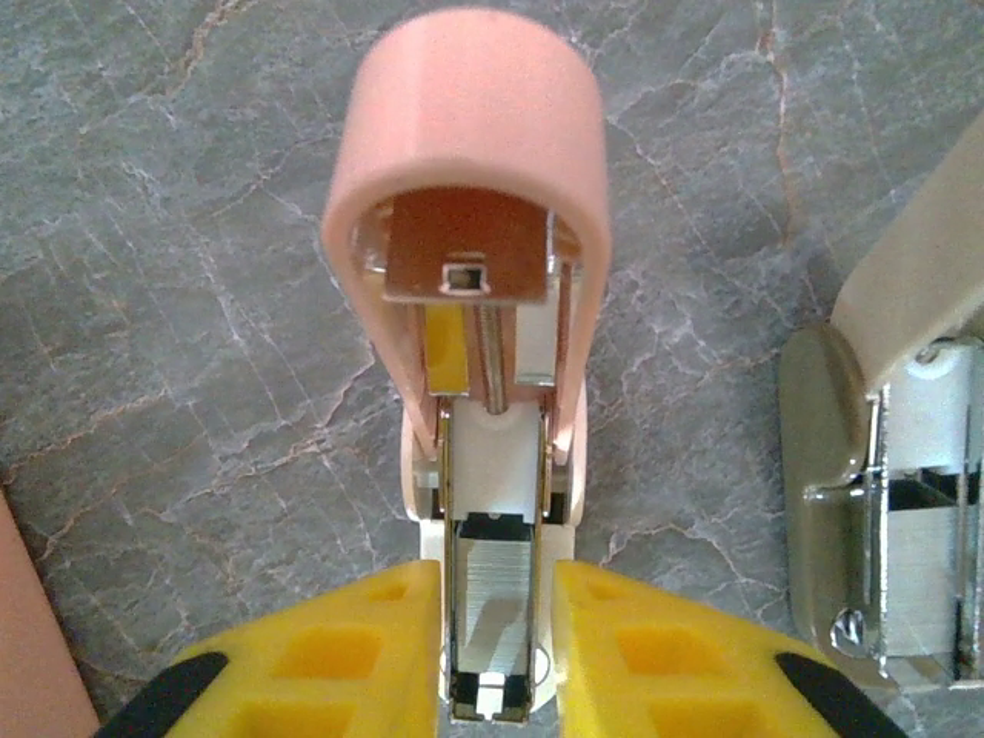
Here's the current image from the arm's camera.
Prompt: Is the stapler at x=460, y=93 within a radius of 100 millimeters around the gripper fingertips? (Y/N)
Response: Y

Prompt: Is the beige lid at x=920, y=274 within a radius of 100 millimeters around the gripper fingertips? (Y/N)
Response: Y

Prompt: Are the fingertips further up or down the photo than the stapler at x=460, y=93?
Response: down

